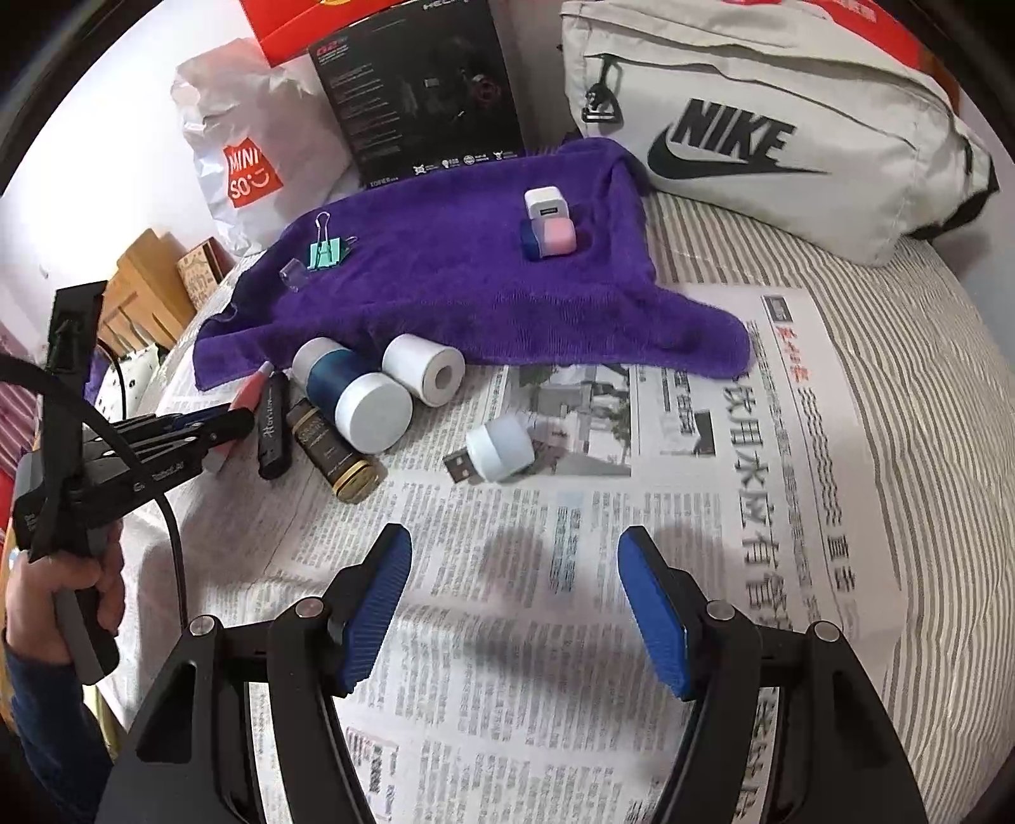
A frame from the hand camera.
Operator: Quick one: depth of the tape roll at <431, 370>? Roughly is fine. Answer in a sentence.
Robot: It's roughly 17 cm from the lens.
